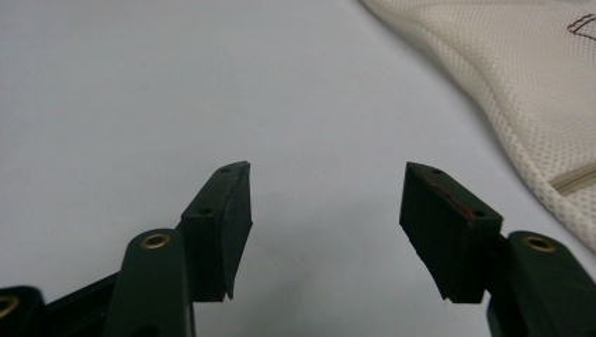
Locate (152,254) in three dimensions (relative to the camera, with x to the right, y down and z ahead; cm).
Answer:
(-3.0, 1.8, 6.2)

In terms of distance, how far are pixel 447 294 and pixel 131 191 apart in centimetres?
14.4

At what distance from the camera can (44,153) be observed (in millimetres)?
160

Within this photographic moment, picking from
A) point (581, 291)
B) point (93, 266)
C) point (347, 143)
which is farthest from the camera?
point (347, 143)

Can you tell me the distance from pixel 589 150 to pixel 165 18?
323mm

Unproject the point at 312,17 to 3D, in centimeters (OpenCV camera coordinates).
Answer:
(1.3, -13.8, 27.7)

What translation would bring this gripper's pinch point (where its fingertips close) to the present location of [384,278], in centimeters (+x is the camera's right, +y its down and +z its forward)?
(2.9, 4.2, 2.3)

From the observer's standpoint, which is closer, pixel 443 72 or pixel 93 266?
pixel 93 266

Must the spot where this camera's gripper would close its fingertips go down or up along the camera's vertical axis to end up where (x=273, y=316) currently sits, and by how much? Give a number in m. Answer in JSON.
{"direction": "down", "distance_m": 0.052}

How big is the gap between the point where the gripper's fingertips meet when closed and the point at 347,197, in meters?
0.052

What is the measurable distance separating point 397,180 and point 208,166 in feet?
0.344

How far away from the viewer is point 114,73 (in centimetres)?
20.5

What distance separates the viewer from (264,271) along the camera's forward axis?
13.4cm

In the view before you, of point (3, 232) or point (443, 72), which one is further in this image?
point (443, 72)

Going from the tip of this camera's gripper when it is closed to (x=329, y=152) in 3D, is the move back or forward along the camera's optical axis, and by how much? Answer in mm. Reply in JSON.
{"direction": "forward", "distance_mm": 67}

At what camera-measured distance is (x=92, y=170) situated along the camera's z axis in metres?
0.157

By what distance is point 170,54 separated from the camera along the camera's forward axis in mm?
224

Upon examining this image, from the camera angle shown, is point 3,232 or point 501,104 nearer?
point 3,232

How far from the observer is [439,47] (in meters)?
0.235

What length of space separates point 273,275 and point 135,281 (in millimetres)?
84

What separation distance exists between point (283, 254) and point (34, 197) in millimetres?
122

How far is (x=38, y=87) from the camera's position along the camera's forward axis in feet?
0.622

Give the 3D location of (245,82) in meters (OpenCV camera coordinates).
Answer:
(-0.037, -0.060, 0.212)

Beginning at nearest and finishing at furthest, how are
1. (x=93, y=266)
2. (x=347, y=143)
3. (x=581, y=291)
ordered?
(x=581, y=291) < (x=93, y=266) < (x=347, y=143)

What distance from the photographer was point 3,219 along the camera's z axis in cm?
13.7

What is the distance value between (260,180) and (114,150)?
82mm

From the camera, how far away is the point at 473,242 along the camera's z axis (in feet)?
0.229
